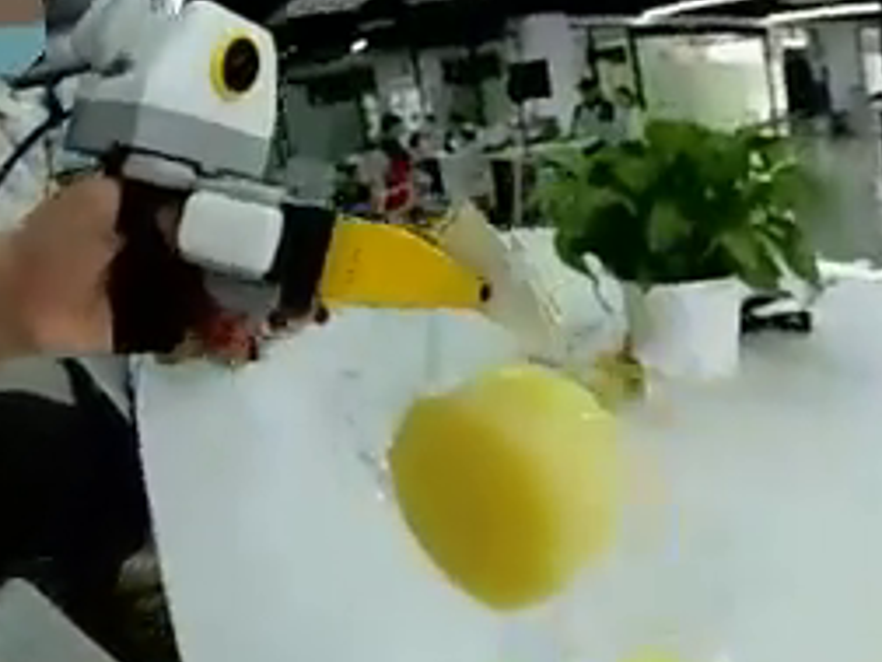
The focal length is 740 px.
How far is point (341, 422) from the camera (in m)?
0.94
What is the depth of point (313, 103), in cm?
587.1
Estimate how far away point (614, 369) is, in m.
0.85
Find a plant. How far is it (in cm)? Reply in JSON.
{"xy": [677, 201], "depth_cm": 80.4}
